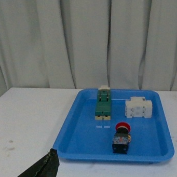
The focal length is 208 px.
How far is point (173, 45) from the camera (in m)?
0.659
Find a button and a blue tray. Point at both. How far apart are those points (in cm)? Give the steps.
Button: at (121, 137), depth ≈ 48.3 cm
Blue tray: at (83, 133), depth ≈ 54.5 cm
Gap in the image plane ≈ 9.9 cm
Depth gap = 54.5 - 48.3 = 6.2 cm
Total distance = √(gap in the image plane² + depth gap²) = √(9.9² + 6.2²) = 11.7 cm
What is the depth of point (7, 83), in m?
0.750
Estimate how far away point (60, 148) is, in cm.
45.6
